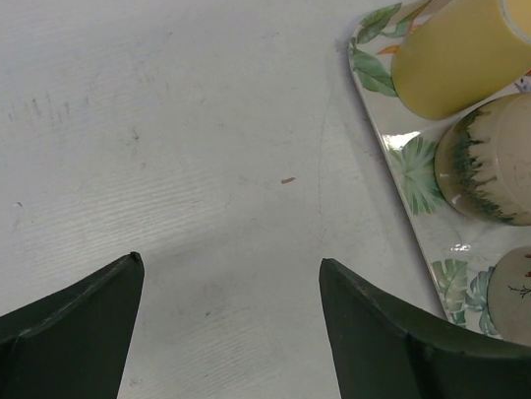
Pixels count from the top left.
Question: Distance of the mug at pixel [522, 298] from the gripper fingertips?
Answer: About 28.4 centimetres

